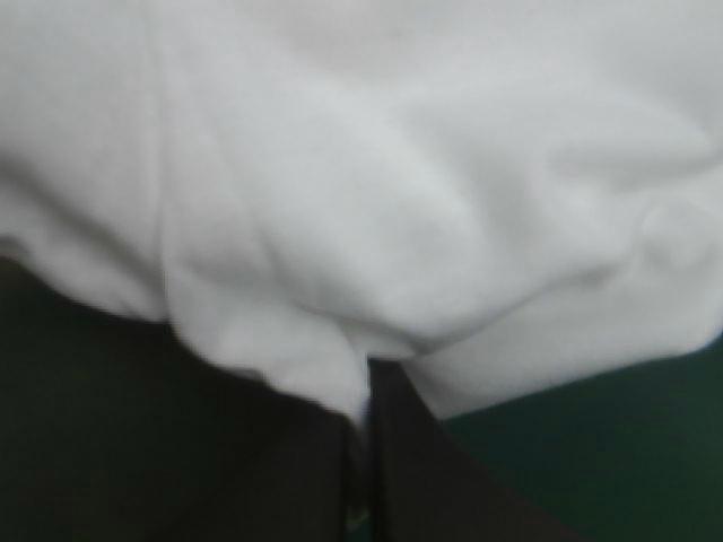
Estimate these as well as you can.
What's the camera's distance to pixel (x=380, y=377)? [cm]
About 10.2 centimetres from the camera.
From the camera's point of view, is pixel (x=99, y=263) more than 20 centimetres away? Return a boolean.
false
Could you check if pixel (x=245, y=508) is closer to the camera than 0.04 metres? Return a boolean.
false
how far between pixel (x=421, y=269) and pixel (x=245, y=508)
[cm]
I get 5.6 centimetres.
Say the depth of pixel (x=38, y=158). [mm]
Maybe 90 millimetres.
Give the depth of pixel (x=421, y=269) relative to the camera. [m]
Roughly 0.107 metres from the viewpoint.
